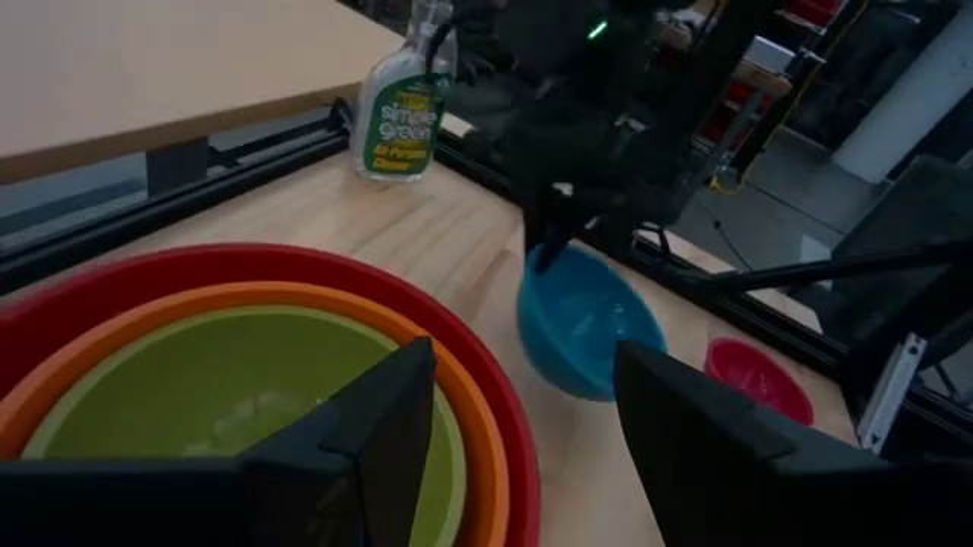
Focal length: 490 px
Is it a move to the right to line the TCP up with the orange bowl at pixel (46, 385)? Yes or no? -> no
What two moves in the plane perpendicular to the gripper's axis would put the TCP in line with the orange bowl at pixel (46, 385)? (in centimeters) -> 19.6 cm to the left / 5.6 cm down
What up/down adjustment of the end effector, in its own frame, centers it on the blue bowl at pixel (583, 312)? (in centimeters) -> 12.5 cm down
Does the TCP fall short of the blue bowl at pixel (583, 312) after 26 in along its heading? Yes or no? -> no
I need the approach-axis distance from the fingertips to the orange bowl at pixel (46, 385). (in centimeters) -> 7.9 cm
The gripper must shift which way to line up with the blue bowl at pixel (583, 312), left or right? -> right
